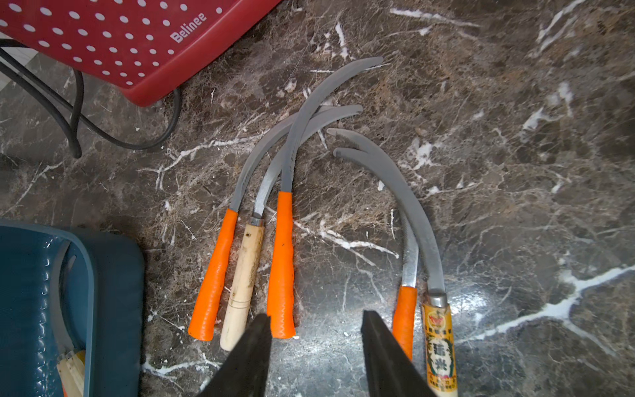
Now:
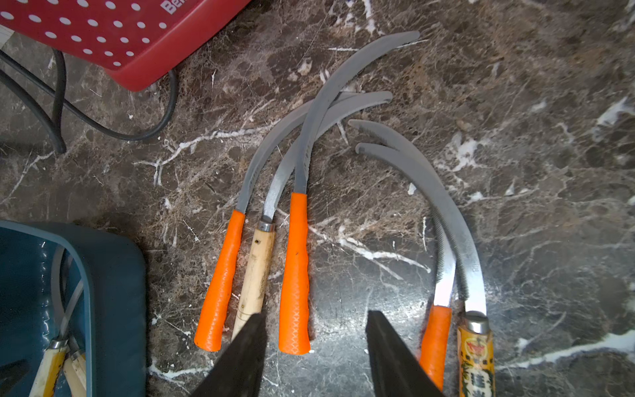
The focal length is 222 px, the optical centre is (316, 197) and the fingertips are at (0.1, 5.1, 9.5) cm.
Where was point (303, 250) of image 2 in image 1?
[289, 243]
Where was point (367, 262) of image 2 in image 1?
[345, 251]
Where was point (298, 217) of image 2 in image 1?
[285, 213]
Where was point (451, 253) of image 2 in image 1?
[414, 239]
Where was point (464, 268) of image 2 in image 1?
[425, 252]
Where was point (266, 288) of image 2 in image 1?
[256, 279]
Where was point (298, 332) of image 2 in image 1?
[284, 319]
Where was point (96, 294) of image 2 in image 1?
[99, 290]
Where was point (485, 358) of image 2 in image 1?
[444, 329]
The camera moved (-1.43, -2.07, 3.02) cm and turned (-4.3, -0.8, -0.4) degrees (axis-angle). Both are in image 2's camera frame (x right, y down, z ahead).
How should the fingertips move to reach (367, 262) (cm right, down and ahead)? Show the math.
Match in image 1: (345, 251)
Lens distortion: small
Corrected for the turn = (345, 251) rotated by (4.3, 0.8, 0.4) degrees = (347, 234)
Disparity in y = 234 − 262 = -28 px
Pixels from centre = 234 − 197 = 37 px
Depth = (focal length × move down − pixels from centre × move ahead) / disparity = (222 × (-2.07) − 37 × 3.02) / (-28) = (-459.54 − 111.74) / (-28) = -571.28 / (-28) = 20.4 cm
Right of the camera ≈ 4.7 cm
Down from the camera ≈ 5.6 cm
Offset = (right, down, depth) − fingertips = (4.7, 5.6, 20.4) − (0.1, 5.1, 9.5) = (4.6, 0.5, 10.9) cm
Would the fingertips close on that exact spot? no
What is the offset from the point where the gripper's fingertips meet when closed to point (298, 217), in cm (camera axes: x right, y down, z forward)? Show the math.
Match in image 1: (285, 213)
Lens distortion: small
Corrected for the turn = (285, 213) rotated by (4.3, 0.8, 0.4) degrees = (288, 196)
Disparity in y = 196 − 217 = -21 px
Pixels from centre = 196 − 197 = -1 px
Depth = (focal length × move down − pixels from centre × move ahead) / disparity = (222 × (-2.07) − (-1) × 3.02) / (-21) = (-459.54 − (-3.02)) / (-21) = -456.52 / (-21) = 21.7 cm
Right of the camera ≈ -1.8 cm
Down from the camera ≈ 1.8 cm
Offset = (right, down, depth) − fingertips = (-1.8, 1.8, 21.7) − (0.1, 5.1, 9.5) = (-1.9, -3.3, 12.2) cm
Would the fingertips close on that exact spot? no
